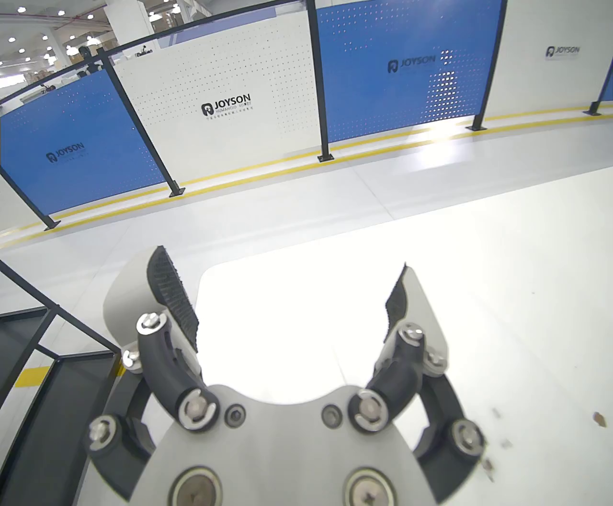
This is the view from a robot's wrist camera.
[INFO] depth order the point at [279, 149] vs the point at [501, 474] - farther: point at [279, 149]
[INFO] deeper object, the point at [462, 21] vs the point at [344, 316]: point at [462, 21]
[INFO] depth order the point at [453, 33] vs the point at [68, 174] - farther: point at [68, 174]
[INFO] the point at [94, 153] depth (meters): 1.92
